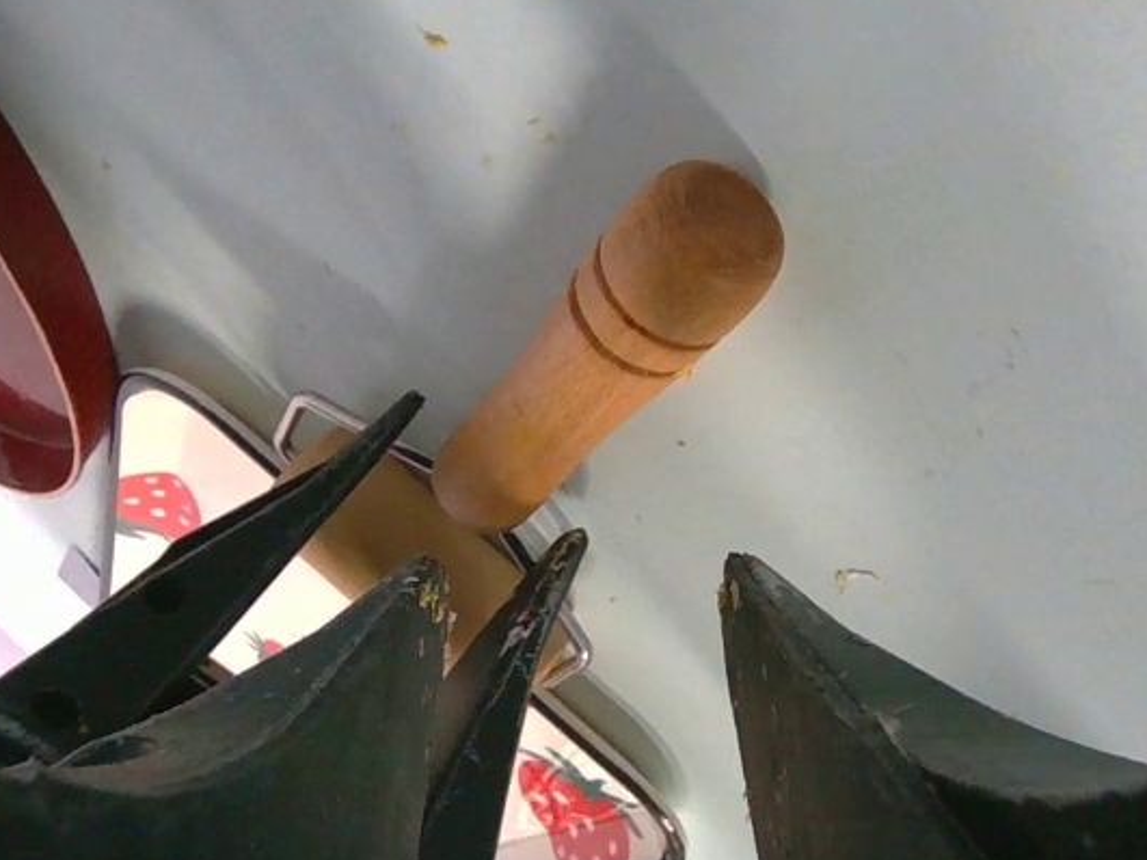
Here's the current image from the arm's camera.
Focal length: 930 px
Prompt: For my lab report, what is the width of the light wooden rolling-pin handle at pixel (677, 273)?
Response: 2.5 centimeters

